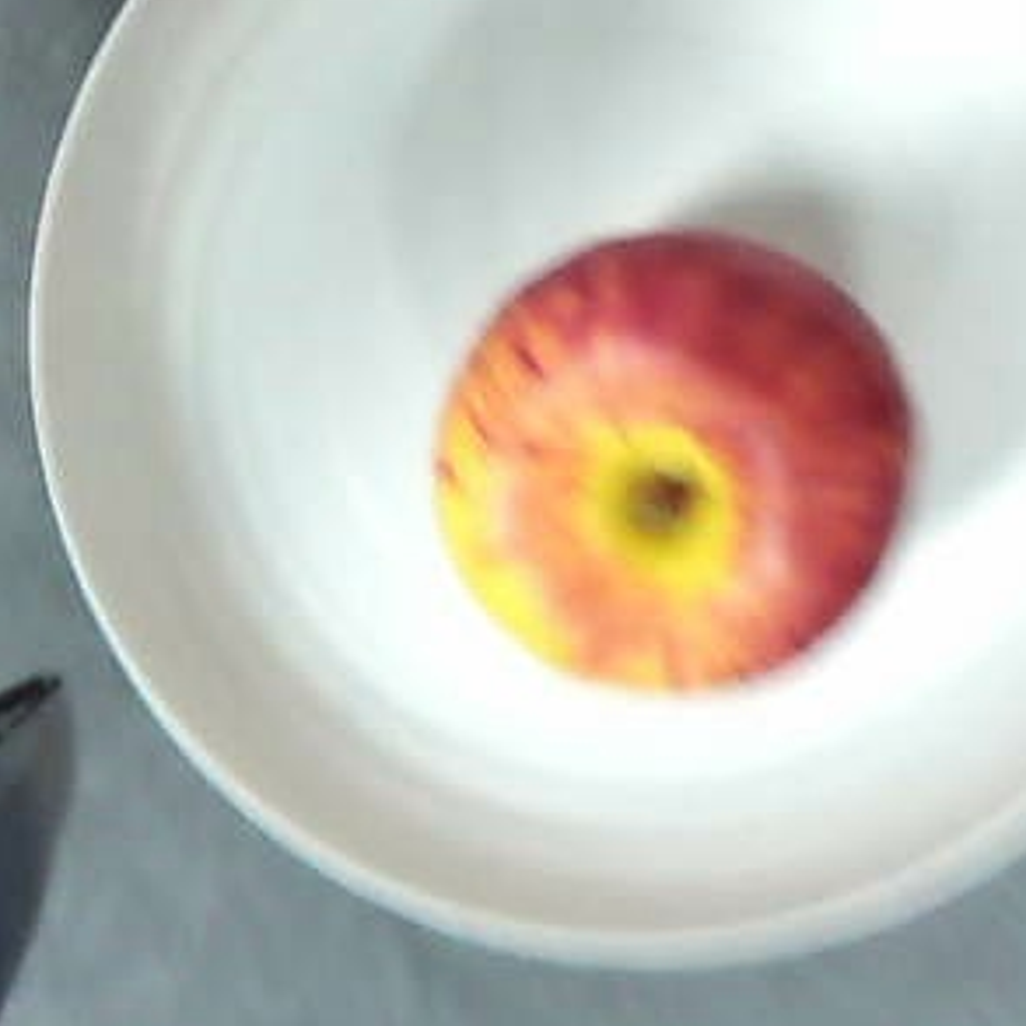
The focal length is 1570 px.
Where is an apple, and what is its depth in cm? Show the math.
Position in the image: (674, 439)
Endpoints: (446, 413), (899, 504)
Apparent size = √((899 - 446)² + (504 - 413)²) = 462 px
Physical size ≈ 6.5 cm
Depth = focal length × physical size / apparent size = 1570 × 6.5 / 462 = 22.1 cm
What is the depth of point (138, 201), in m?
0.270
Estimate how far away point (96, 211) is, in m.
0.266
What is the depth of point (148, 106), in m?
0.265
